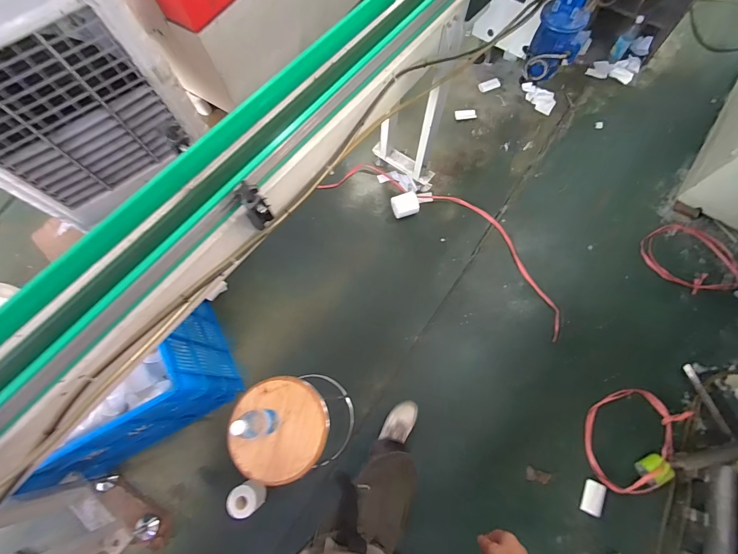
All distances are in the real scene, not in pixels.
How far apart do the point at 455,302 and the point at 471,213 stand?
1.443 ft

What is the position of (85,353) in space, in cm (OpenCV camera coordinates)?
(-51.4, 13.8, 61.3)

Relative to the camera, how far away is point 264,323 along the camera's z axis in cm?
154.9

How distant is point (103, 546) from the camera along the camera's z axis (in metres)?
1.105

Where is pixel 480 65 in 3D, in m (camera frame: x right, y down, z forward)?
(0.643, -1.218, 1.950)

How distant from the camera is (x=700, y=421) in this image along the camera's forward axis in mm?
1323

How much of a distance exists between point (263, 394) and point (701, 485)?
1638mm

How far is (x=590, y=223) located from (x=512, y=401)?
92.5cm

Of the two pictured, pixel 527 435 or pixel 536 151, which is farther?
pixel 536 151

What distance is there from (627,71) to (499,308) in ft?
5.153

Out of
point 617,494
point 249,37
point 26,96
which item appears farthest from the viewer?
point 249,37

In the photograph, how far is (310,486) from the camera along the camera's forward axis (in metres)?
1.310

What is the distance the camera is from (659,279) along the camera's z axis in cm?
150.4

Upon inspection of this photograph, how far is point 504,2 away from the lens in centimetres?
159.3

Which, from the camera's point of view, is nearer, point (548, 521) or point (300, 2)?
point (548, 521)

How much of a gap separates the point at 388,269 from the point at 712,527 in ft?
5.043

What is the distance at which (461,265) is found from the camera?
1.613m

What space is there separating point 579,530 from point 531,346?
684mm

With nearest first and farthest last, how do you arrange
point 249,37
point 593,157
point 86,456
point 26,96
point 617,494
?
point 26,96
point 86,456
point 617,494
point 249,37
point 593,157

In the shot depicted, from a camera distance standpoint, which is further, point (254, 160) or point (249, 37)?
point (249, 37)

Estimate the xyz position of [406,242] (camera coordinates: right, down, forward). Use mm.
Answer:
(181, -170, 1653)

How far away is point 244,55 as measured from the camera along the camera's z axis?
155.0 centimetres

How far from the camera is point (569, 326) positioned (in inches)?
57.87
